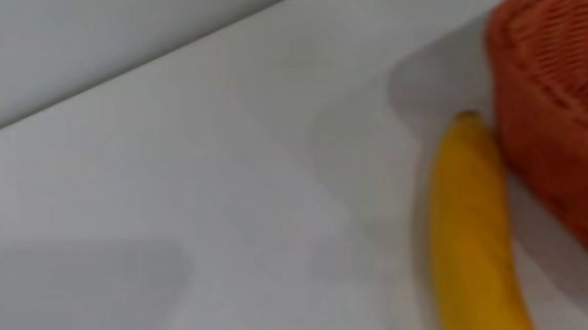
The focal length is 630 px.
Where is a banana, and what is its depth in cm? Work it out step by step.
Pixel: (471, 242)
Endpoints: (428, 244), (510, 227)
Size in the image = sqrt((510 - 428)**2 + (244 - 227)**2) = 84 px
Real size ~ 4.1 cm
Depth = focal length * real size / size in the image = 630 * 4.1 / 84 = 30.8 cm
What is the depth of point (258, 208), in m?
0.348
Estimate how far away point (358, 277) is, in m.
0.331
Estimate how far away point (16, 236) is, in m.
0.330
